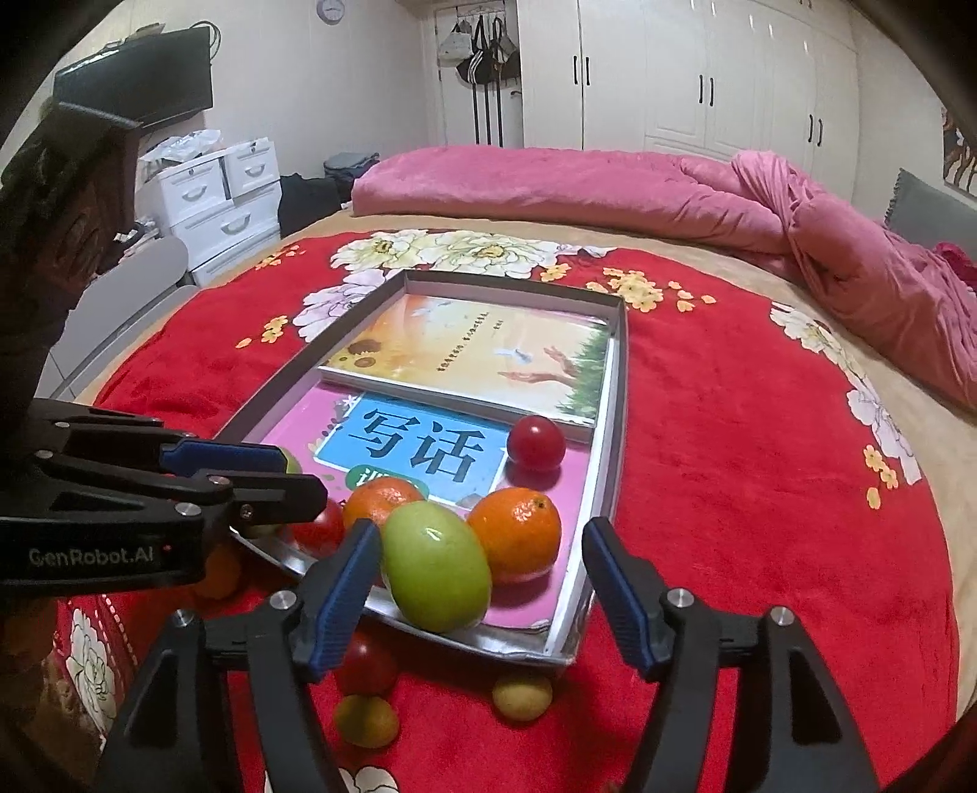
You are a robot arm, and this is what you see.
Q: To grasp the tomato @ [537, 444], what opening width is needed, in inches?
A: approximately 1.2 inches
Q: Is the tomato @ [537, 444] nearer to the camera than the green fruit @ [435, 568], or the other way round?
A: the green fruit
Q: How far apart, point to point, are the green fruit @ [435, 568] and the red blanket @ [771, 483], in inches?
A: approximately 8.2 inches
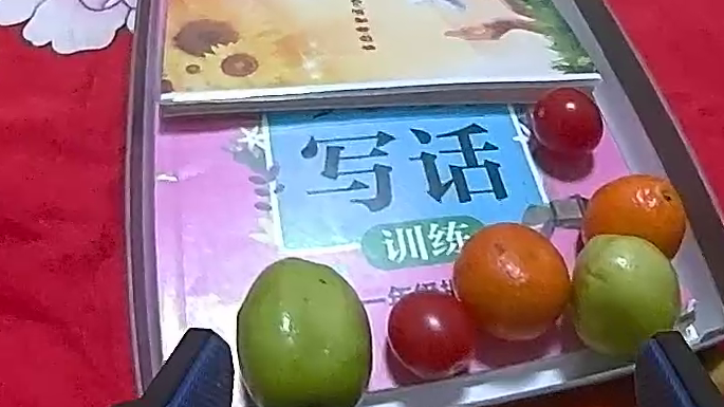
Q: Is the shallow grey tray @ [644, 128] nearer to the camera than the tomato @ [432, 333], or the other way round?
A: the tomato
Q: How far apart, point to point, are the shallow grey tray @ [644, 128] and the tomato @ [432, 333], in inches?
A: approximately 6.1 inches
